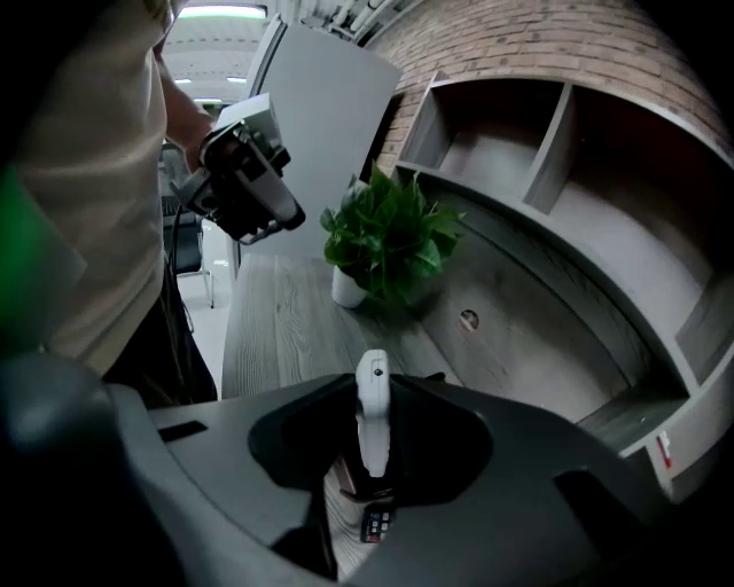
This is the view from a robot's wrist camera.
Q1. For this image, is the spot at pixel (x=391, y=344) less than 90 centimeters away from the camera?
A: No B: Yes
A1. B: Yes

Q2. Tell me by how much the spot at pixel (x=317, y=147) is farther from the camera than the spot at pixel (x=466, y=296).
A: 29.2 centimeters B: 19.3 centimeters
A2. B: 19.3 centimeters

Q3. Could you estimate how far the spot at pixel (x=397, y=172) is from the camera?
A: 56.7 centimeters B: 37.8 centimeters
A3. B: 37.8 centimeters

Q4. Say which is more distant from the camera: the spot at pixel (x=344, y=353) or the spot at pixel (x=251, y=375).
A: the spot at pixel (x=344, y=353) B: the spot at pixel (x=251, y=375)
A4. A: the spot at pixel (x=344, y=353)

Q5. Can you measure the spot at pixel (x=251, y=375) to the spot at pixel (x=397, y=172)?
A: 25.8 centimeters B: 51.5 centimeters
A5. B: 51.5 centimeters

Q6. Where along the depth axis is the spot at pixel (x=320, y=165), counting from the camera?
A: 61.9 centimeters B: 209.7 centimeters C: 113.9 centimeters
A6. A: 61.9 centimeters

